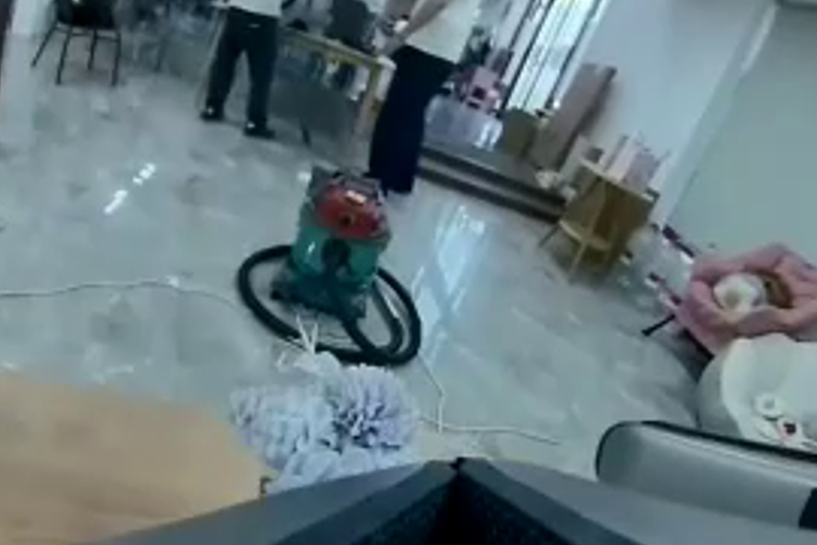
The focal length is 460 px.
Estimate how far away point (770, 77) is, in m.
2.888
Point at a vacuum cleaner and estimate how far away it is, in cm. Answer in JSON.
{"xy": [328, 274], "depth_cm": 133.6}
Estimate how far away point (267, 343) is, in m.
1.315
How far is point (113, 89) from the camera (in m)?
2.568
